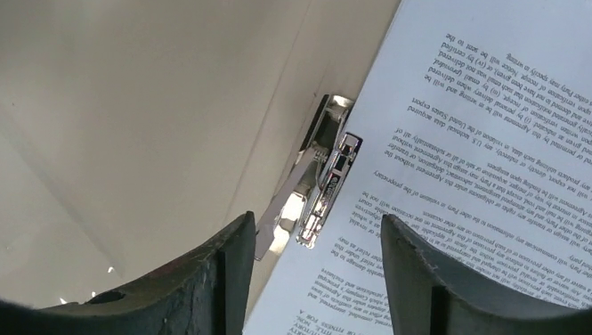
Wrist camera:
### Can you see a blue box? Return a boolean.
false

### Check whether the camera can see a metal clip. Return a boolean.
true

### Could you estimate how far the surface at column 460, row 269 is from the camera? Roughly is fine.
About 0.09 m.

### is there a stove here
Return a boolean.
false

### I want to know how far the surface at column 71, row 117 is from the surface at column 4, row 16. Roughly is fine.
Best guess: 0.06 m.

